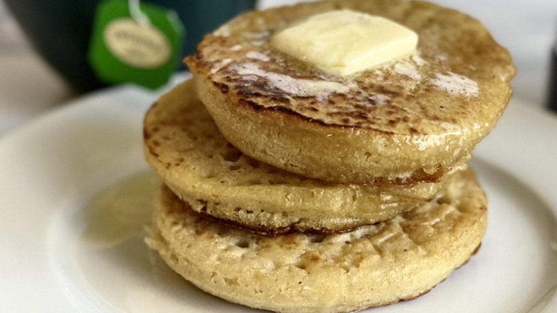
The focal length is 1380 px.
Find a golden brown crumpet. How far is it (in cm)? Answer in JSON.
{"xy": [328, 257], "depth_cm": 36.2}
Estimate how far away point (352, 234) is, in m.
0.371
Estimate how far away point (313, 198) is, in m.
0.360
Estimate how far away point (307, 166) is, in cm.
35.5
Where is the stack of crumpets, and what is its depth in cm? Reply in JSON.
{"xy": [327, 155], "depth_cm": 35.0}
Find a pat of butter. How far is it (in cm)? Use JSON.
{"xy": [346, 42], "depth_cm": 37.6}
